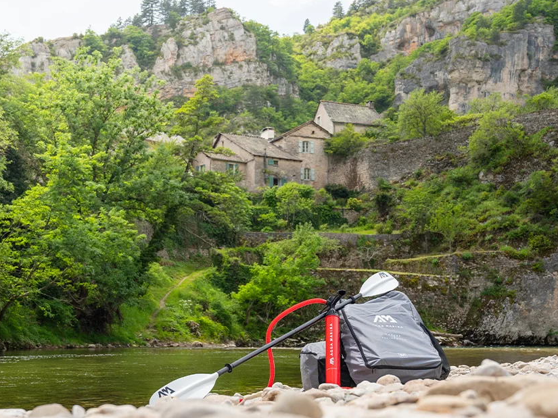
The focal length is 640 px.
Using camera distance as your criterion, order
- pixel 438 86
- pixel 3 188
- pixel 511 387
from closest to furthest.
pixel 511 387, pixel 3 188, pixel 438 86

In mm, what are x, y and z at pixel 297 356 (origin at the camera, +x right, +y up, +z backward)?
(488, -3991, -17186)

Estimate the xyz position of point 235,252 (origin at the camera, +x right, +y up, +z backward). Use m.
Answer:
(-2.11, -2.07, -30.41)

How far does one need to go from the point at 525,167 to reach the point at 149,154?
22.0 m

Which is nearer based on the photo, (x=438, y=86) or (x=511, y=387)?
(x=511, y=387)

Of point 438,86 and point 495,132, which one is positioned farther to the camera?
point 438,86

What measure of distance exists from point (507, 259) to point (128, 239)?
58.9ft

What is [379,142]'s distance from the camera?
47205mm

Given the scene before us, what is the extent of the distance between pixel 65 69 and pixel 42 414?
76.6ft

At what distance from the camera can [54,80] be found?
27155 mm

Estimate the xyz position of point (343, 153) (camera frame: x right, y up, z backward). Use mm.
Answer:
(4721, 4088, -47273)

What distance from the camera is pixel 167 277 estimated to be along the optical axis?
26.0 meters

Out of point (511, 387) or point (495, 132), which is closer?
point (511, 387)

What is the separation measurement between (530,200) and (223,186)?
50.0ft

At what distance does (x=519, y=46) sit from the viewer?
60550mm

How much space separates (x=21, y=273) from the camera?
1903cm

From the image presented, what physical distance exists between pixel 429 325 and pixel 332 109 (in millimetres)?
28809

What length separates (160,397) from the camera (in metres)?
6.06

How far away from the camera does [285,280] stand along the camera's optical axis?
2660 centimetres

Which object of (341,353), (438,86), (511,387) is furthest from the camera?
(438,86)

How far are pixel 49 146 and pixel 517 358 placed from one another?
14.9m

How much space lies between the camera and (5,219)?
66.9 ft

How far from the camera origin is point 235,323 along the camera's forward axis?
2548cm
